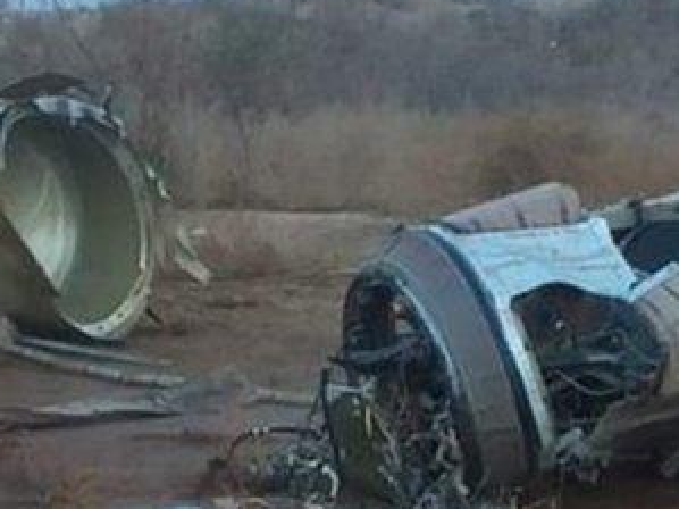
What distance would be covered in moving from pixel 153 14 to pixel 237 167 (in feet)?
8.65

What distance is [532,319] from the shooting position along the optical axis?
10319 millimetres

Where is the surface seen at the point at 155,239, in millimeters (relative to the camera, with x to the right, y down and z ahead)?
(-1166, -94, 16780)

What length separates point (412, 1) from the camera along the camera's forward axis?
5129cm

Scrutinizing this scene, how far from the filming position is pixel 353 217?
2269 cm

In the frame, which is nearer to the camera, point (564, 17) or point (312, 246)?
point (312, 246)

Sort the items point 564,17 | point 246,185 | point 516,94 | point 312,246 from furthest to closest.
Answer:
point 564,17 → point 516,94 → point 246,185 → point 312,246

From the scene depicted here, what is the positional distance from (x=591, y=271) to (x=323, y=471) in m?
1.33

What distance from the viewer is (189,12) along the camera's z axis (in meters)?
29.5

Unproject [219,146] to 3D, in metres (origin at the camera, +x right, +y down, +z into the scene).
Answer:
(-1.18, -1.06, 25.92)

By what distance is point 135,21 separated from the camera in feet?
89.0

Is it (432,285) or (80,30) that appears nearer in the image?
(432,285)

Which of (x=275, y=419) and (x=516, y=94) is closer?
(x=275, y=419)

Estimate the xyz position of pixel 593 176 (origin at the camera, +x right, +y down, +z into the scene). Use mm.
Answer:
(2232, -689, 23399)

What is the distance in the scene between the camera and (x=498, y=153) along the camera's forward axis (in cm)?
2438

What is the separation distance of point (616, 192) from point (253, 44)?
822 cm

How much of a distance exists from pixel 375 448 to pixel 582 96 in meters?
26.6

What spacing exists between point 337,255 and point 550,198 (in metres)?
9.96

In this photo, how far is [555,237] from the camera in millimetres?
10172

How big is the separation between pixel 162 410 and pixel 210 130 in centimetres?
1351

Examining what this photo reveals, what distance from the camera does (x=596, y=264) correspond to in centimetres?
1012

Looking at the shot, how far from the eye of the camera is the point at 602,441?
9947 mm

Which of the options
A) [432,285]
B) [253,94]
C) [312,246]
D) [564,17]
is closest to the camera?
[432,285]
